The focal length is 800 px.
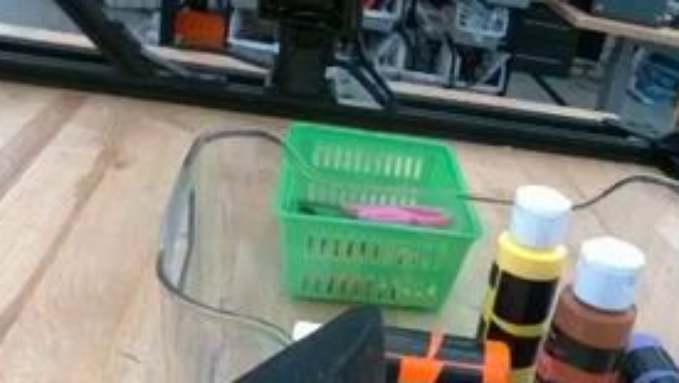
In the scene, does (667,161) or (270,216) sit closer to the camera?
(270,216)

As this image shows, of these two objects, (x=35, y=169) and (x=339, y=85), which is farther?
(x=339, y=85)

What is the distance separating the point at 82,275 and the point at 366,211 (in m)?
0.163

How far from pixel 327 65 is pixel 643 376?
0.463m

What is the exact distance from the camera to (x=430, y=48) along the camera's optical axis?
2.668m

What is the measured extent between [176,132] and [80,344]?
303 mm

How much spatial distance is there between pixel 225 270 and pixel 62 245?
0.092 m

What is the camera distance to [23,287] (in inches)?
17.37

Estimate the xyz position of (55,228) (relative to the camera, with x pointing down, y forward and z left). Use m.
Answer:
(0.022, 0.504, 0.163)

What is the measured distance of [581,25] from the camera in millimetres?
2317

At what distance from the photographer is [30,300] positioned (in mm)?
429

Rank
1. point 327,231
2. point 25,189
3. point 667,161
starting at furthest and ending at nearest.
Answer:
point 667,161, point 25,189, point 327,231

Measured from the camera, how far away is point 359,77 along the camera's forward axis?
30.67 inches

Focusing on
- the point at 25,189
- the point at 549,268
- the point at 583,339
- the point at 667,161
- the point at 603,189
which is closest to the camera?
the point at 583,339

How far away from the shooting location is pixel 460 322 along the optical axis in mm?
456

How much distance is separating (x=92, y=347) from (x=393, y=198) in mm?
238

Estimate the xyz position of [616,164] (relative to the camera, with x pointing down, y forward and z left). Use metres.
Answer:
(-0.027, 0.762, -0.275)

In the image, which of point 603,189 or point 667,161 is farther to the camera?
point 667,161

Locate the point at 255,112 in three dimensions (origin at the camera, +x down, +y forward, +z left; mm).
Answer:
(-71, 745, 71)

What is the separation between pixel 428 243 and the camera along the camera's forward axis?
0.432 m

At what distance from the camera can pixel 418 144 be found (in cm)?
56.5

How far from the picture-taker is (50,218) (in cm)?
51.3

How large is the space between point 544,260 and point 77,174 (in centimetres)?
34.7
